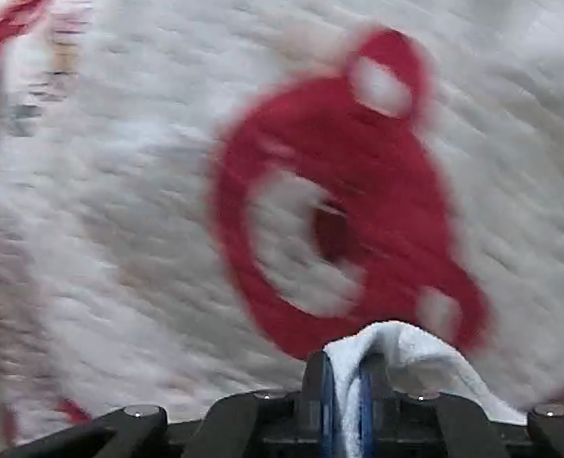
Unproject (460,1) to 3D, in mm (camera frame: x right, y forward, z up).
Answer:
(115, 357, 151)

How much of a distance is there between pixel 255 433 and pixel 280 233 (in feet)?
1.16

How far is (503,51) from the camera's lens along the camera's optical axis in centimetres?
34.9

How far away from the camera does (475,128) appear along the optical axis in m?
0.36

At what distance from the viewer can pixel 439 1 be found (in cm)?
36.2

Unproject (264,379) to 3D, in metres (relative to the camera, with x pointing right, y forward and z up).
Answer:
(-0.016, 0.489, -0.126)

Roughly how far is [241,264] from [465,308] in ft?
0.58

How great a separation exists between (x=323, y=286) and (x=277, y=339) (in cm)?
6.5

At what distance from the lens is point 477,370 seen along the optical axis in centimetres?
38.8

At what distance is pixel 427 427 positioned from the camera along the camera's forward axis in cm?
9.6

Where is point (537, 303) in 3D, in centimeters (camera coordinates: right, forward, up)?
(17.3, 37.3, -5.1)

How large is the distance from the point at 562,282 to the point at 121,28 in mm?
404

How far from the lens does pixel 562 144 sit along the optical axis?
349 millimetres

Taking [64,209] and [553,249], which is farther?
[64,209]

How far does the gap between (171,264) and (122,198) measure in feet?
0.22

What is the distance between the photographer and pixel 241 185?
17.36 inches

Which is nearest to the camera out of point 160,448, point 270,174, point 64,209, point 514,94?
point 160,448

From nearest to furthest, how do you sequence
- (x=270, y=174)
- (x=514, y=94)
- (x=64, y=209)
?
(x=514, y=94), (x=270, y=174), (x=64, y=209)

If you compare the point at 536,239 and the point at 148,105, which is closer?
the point at 536,239

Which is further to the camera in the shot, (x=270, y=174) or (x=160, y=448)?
(x=270, y=174)

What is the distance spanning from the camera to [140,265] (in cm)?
49.8

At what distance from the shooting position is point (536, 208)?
1.186 feet

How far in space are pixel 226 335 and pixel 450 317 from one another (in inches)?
7.53
